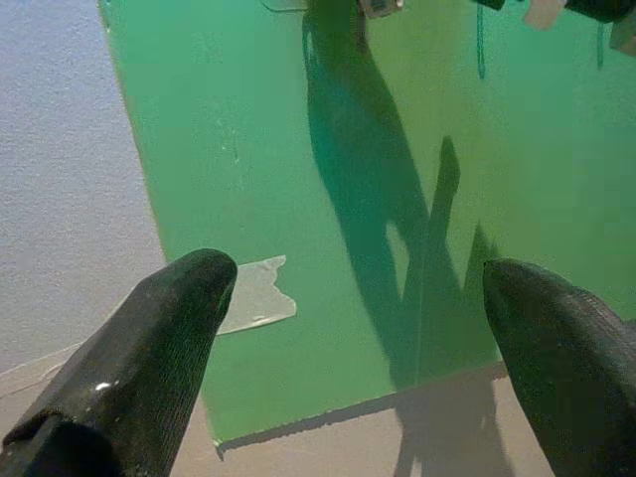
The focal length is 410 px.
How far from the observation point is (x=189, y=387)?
3.03 inches

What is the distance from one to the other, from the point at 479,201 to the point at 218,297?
0.705 feet

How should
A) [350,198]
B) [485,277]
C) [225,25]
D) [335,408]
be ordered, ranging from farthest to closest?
[335,408] → [350,198] → [225,25] → [485,277]

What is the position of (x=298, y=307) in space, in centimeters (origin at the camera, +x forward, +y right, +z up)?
(25.0, -1.4, -4.3)

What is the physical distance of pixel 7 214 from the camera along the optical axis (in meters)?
0.194

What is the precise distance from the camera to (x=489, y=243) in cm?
27.3

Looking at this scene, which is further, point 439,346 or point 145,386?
point 439,346

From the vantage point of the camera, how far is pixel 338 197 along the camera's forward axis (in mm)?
230

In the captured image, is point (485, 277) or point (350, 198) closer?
point (485, 277)

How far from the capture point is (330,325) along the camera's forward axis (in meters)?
0.261

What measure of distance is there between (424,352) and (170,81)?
235 mm

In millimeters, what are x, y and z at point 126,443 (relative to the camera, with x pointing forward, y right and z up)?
(60, -29, -31)

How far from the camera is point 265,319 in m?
0.246

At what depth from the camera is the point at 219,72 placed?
19.0cm

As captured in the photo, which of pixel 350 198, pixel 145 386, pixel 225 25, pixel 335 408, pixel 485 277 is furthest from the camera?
pixel 335 408

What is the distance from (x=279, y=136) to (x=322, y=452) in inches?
9.13

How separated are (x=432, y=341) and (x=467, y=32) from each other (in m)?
0.198

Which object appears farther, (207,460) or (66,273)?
(207,460)

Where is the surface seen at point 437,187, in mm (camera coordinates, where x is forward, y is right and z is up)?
(247, 71, 31)

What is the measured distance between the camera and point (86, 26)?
0.173m

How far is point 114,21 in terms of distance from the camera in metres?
0.173

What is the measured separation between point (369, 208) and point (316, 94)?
0.071m

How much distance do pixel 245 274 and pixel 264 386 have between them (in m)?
0.082
